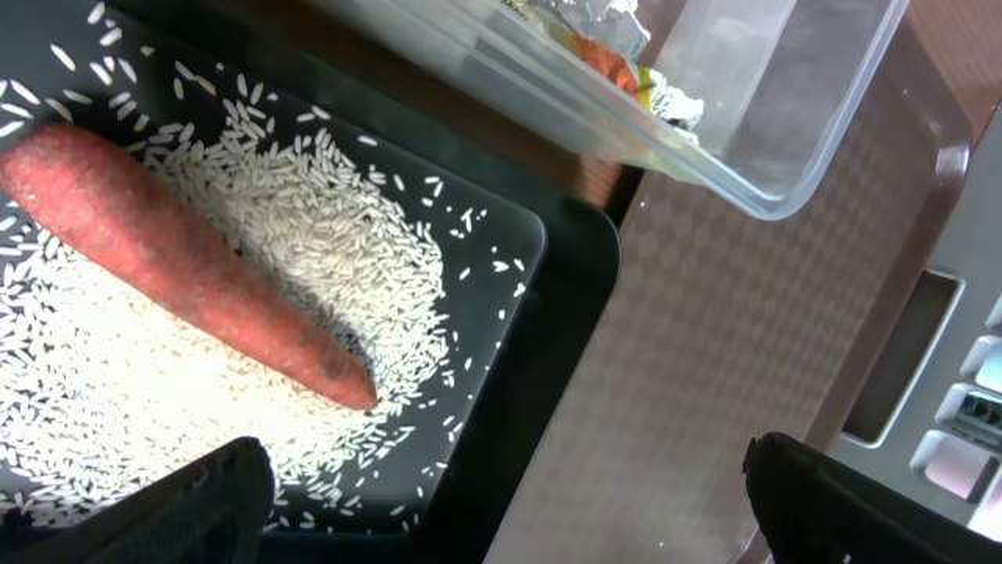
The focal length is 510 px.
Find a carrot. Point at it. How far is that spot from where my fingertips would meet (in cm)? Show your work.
Where the fingertips would meet: pixel (499, 463), depth: about 9.5 cm
Carrot: pixel (88, 193), depth: about 12.6 cm
Forward = object depth - fingertip depth = 12.6 - 9.5 = 3.1 cm
Right of the fingertips: about -10.4 cm
Down from the fingertips: about -5.6 cm
Total distance = sqrt(forward^2 + right^2 + down^2) = sqrt(3.1^2 + (-10.4)^2 + (-5.6)^2) = 12.2 cm
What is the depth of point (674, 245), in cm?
26.9
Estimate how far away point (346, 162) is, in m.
0.179
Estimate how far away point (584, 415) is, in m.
0.276
